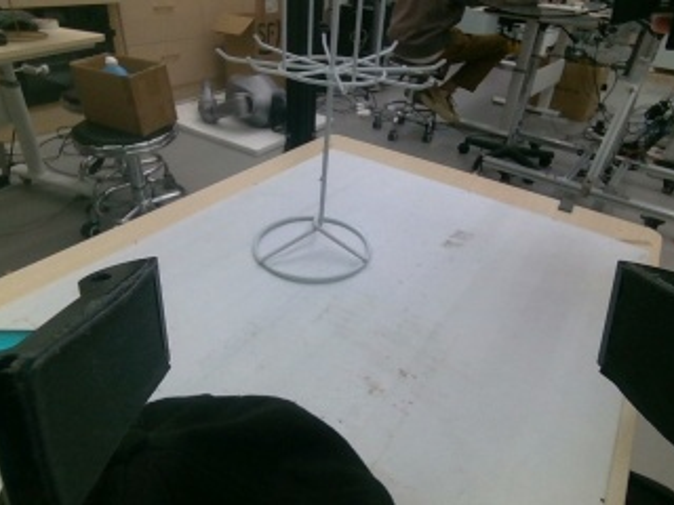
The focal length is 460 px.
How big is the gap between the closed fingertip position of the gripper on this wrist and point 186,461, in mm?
149

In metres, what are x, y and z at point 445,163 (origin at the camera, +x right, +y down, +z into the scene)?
(0.585, -0.483, 2.468)

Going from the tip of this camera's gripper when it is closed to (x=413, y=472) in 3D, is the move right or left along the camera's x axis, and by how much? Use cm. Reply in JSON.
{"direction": "right", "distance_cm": 4.4}

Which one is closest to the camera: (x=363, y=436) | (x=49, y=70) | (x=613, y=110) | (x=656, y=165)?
(x=363, y=436)

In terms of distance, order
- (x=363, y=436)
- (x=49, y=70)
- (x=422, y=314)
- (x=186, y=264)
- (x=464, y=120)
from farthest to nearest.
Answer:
(x=464, y=120) > (x=49, y=70) > (x=186, y=264) > (x=422, y=314) > (x=363, y=436)

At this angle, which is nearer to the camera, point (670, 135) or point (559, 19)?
point (559, 19)

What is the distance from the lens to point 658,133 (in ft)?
8.694

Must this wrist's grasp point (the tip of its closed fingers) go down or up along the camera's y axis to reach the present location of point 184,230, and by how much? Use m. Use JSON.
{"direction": "up", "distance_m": 0.034}

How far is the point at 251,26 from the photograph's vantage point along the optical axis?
2.811 m

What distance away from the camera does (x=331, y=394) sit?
36.8cm

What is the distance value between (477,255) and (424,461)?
29.3 cm

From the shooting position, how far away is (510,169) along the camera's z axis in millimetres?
2237

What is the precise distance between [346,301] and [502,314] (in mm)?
159

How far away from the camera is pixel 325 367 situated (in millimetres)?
392

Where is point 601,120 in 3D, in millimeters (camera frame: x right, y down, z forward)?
(1785, -889, 3067)

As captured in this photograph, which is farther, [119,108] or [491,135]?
[491,135]

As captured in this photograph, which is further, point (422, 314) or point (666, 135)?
point (666, 135)

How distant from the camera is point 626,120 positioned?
2037 millimetres

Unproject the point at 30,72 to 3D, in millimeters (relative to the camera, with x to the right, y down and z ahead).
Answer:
(-1433, -842, 2120)

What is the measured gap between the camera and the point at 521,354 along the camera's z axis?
41.9cm

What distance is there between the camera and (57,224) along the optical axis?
1.686m

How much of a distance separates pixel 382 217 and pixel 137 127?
1035 mm

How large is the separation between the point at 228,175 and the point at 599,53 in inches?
100.55

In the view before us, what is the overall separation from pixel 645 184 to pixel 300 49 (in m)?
1.938

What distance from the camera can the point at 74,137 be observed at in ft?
4.471

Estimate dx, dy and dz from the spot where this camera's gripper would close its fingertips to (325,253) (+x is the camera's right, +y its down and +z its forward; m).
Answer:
(-0.023, -0.006, 0.422)

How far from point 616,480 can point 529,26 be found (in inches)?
96.75
